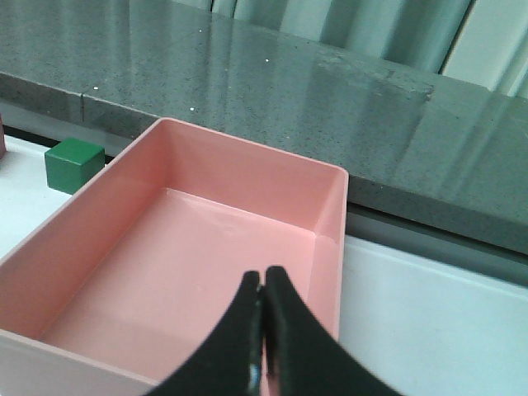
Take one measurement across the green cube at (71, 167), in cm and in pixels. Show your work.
True size: about 6.5 cm
Endpoints: (65, 191), (79, 140)
Apparent size = sqrt((79 - 65)^2 + (191 - 140)^2) = 53 px
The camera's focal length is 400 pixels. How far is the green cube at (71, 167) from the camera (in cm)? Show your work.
Distance = focal length * true size / apparent size = 400 * 6.5 / 53 = 49.1 cm
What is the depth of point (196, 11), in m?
1.00
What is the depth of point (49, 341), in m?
0.34
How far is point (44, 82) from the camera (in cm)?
52.4
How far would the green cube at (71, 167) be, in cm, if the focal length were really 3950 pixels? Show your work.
Distance = focal length * true size / apparent size = 3950 * 6.5 / 53 = 484.4 cm
